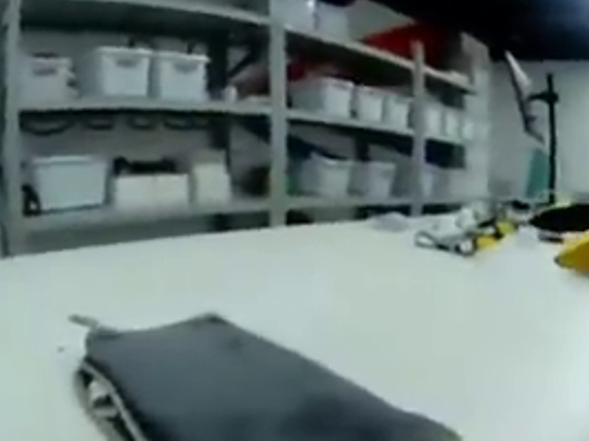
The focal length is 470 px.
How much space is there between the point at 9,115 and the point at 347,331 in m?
2.021

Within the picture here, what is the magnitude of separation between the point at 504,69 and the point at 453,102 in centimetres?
123.1

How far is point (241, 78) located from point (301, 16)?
75.6 cm

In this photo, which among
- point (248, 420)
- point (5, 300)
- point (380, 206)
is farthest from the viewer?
point (380, 206)

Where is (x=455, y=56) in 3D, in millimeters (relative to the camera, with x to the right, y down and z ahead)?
(1944, -1950, 5062)

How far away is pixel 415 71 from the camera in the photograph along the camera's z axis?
400.3 centimetres

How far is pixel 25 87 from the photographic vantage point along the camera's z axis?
6.666ft

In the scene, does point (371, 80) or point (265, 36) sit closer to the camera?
point (265, 36)

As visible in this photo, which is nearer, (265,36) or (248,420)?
(248,420)

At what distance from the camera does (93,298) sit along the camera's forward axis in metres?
0.655

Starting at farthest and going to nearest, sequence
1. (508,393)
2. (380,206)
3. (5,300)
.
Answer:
(380,206), (5,300), (508,393)

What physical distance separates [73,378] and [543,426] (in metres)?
0.454

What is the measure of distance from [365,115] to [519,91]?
1766mm

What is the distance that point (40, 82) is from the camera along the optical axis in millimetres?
2099

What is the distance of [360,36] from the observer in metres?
4.453

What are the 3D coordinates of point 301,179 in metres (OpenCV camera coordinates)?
(0.058, -0.328, 3.766)

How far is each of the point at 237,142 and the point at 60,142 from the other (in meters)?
1.380

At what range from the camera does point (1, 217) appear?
94.64 inches

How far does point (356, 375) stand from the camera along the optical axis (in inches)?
17.85

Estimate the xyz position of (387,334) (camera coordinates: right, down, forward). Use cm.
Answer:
(12.1, 14.0, 57.8)

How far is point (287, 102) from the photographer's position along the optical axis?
3532 millimetres

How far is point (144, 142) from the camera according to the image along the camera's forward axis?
305.8 cm

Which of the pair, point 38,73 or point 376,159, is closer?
point 38,73
